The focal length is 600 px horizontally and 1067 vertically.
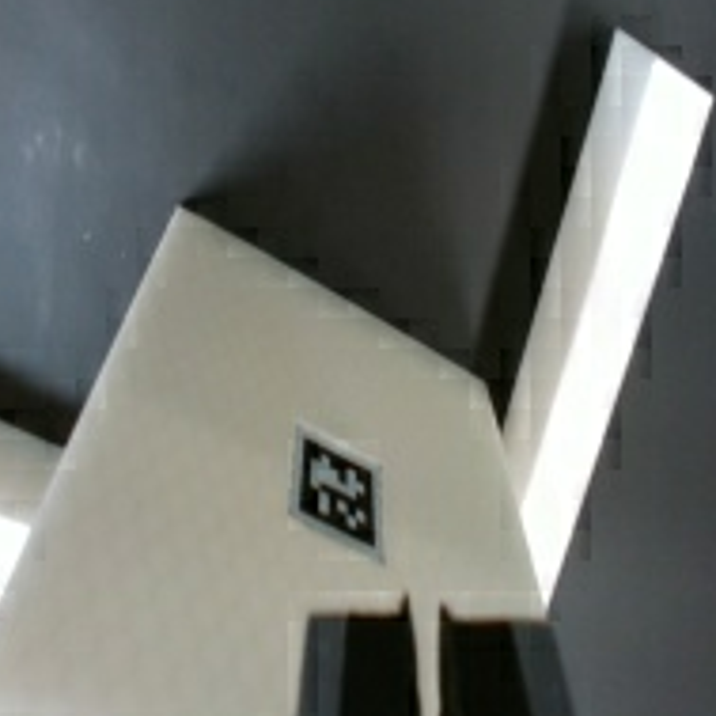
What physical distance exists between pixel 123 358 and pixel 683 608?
0.235 m

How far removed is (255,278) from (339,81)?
4.7 centimetres

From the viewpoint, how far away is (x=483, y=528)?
17.1 cm

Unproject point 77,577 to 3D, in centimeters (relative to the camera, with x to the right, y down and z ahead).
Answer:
(-5.1, 2.3, 11.3)

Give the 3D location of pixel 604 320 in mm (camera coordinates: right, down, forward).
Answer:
(80, -7, 192)

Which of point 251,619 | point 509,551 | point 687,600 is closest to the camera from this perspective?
point 251,619

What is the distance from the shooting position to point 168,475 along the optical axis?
135 mm

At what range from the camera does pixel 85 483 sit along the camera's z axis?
0.412 ft

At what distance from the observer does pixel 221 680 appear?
0.369ft

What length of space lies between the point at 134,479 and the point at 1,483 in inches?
4.50

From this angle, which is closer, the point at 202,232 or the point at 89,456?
the point at 89,456

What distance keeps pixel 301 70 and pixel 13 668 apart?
136 millimetres

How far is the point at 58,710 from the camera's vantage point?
99 mm

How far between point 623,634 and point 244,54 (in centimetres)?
20.8

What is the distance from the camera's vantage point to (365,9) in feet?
0.644

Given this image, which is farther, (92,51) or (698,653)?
(698,653)

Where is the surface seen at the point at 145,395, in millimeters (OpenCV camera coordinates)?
(-51, 5, 148)

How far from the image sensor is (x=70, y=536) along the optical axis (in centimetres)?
11.7

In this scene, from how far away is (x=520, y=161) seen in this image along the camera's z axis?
0.209m

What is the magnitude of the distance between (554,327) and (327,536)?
103 mm

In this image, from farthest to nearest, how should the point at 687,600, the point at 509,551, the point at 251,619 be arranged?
the point at 687,600 → the point at 509,551 → the point at 251,619

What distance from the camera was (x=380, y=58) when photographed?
0.200 metres
